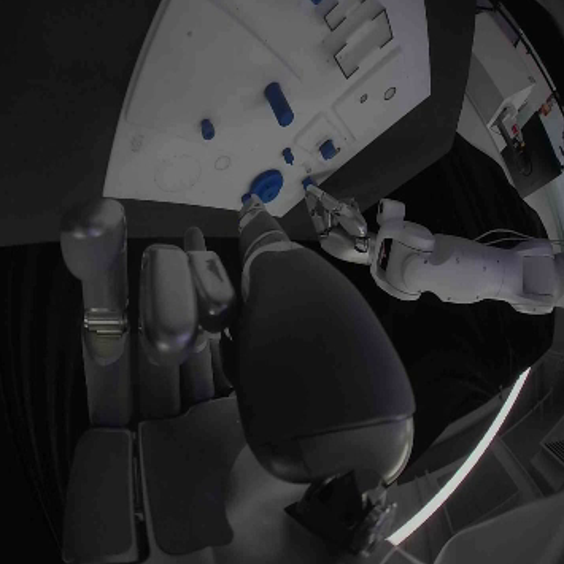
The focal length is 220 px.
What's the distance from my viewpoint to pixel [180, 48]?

Pixel [180, 48] sits about 10.8 cm away.

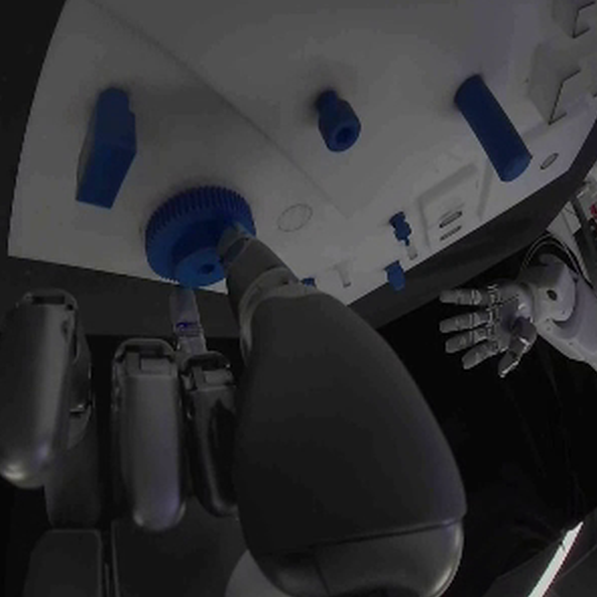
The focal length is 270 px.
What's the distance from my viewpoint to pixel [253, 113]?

Pixel [253, 113] sits about 8.2 cm away.

